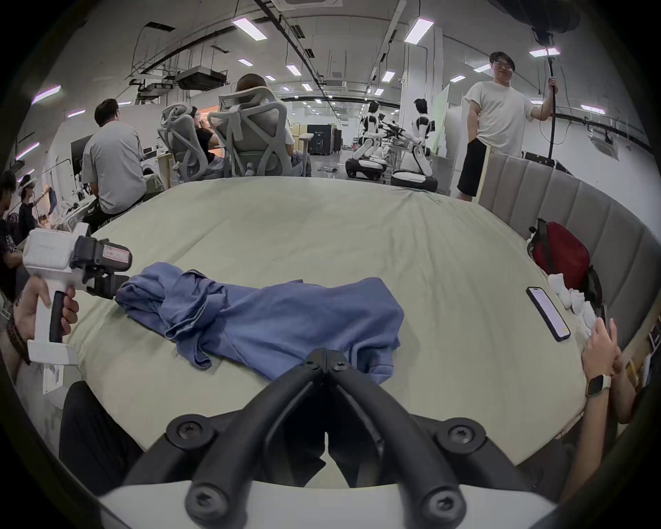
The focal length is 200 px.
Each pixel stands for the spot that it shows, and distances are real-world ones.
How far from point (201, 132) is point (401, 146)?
3.06 meters

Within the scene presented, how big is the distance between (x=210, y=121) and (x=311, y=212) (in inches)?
39.40

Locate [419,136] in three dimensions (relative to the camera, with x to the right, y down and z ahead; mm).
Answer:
(1221, -1764, 2149)

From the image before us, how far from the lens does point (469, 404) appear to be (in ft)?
0.48

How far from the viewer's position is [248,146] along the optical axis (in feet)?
3.25

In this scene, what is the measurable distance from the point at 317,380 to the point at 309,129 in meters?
7.13

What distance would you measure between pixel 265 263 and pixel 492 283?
1.535 feet

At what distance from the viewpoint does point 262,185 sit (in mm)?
844

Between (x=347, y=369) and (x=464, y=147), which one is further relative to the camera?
(x=464, y=147)

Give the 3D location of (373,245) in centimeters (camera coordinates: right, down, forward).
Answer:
(9.3, -4.1, 41.4)

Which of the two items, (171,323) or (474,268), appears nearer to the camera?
(171,323)

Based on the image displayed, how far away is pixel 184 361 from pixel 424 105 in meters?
3.31

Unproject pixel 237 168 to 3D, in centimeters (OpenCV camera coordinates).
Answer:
(-64.5, -66.7, 114.8)

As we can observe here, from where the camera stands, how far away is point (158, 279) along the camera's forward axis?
22.3 cm

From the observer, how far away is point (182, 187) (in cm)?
92.2

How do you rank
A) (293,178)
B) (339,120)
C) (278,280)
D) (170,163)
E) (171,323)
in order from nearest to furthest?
(171,323) → (278,280) → (293,178) → (170,163) → (339,120)

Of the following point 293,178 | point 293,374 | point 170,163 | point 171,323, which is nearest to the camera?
point 293,374

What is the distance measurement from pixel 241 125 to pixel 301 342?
3.772 ft

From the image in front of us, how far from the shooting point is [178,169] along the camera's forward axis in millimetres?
1203

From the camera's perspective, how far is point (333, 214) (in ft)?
1.82

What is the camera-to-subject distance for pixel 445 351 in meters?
0.21

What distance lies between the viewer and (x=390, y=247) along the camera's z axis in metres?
0.42

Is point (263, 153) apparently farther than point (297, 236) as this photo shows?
Yes
